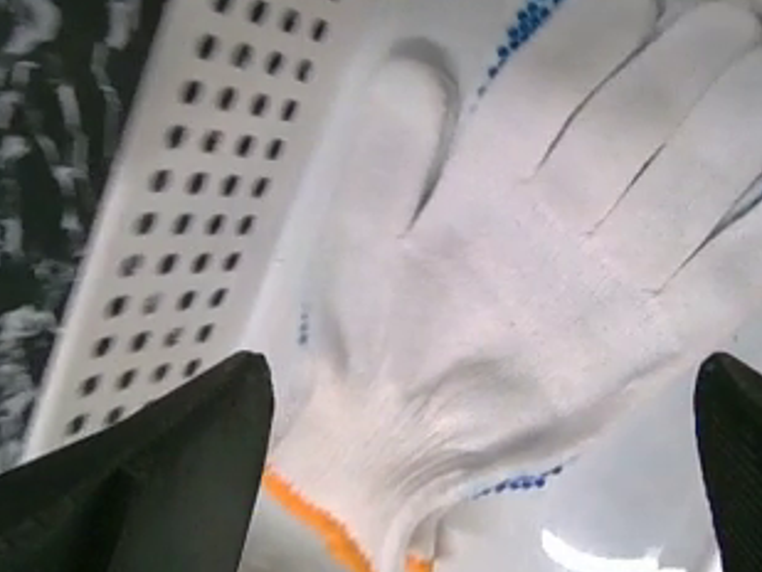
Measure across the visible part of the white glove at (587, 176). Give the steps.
True span ≈ 20.2 cm
Opposite edges: (292, 410), (760, 40)
Span in pixels = sqrt((760 - 292)^2 + (410 - 40)^2) = 597 px
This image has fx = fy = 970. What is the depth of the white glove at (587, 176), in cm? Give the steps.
Distance from the camera = focal length * true span / span in pixels = 970 * 20.2 / 597 = 32.8 cm
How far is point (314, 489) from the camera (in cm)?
33.8
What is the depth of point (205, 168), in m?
0.319
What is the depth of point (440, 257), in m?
0.326
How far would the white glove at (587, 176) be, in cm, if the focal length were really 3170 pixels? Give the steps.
Distance from the camera = focal length * true span / span in pixels = 3170 * 20.2 / 597 = 107.3 cm
